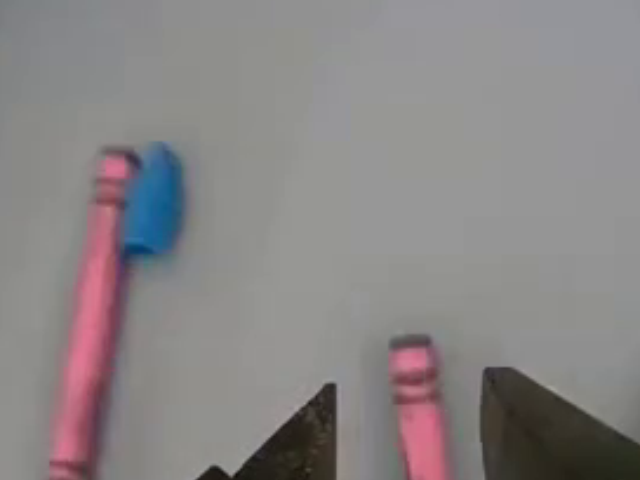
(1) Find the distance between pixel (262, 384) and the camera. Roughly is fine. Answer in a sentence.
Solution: Pixel (262, 384) sits about 0.16 metres away.
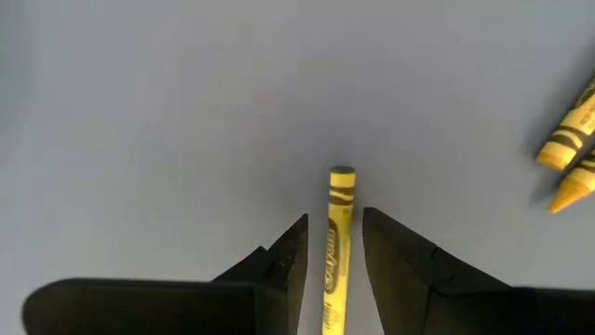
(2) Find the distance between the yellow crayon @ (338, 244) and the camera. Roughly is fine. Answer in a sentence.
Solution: The yellow crayon @ (338, 244) sits about 0.10 metres away.
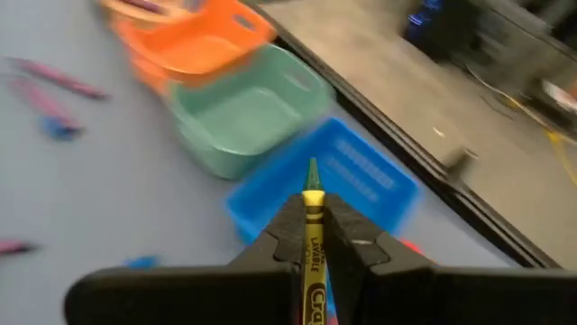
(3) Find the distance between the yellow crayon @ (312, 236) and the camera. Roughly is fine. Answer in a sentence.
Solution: The yellow crayon @ (312, 236) sits about 0.09 metres away.
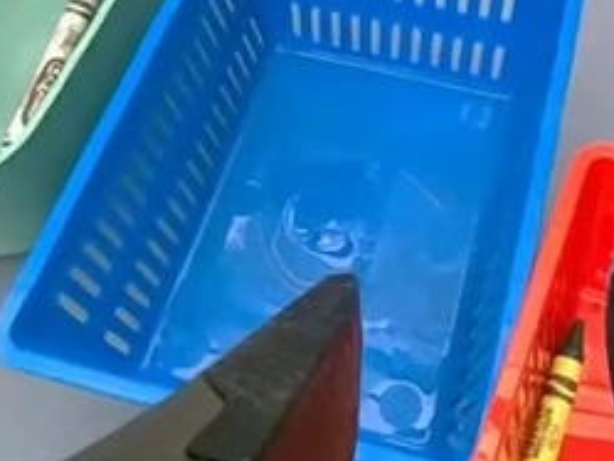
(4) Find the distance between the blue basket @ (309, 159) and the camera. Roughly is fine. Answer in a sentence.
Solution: The blue basket @ (309, 159) sits about 0.26 metres away.
